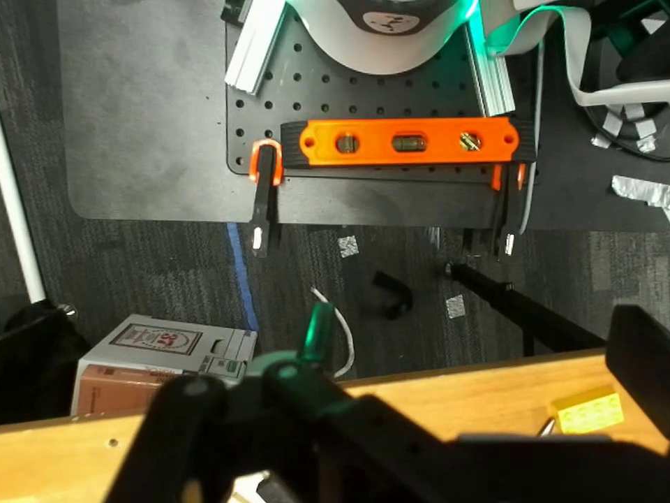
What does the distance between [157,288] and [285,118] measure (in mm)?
1081

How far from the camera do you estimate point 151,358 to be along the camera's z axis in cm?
123.8

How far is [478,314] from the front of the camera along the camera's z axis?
1449 millimetres

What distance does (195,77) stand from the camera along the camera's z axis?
490 millimetres

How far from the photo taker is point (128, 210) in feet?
1.663

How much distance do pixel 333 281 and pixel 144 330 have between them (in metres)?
0.509

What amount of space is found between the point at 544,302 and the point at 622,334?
4.453 feet

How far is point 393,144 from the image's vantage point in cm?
48.4

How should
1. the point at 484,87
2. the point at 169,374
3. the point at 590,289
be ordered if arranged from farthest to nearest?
the point at 590,289 > the point at 169,374 > the point at 484,87

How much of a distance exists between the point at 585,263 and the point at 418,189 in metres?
1.079

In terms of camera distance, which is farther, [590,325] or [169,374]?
[590,325]

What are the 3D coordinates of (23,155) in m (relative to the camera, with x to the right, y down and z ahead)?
(-0.802, -0.249, 1.404)

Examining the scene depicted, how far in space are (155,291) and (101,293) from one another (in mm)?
144

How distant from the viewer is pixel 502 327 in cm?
145.3

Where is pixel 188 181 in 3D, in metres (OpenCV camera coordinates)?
(-0.138, -0.066, 0.503)

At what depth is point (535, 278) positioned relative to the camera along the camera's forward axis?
54.79 inches

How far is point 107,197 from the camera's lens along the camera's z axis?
1.658 ft

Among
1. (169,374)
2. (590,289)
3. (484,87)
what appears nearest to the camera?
(484,87)

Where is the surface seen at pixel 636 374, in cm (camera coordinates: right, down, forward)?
(8.4, 3.4, 13.6)

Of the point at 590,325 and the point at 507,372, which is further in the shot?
the point at 590,325

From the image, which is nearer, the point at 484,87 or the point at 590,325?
the point at 484,87

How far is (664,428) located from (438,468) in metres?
0.082

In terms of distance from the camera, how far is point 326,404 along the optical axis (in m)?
0.100
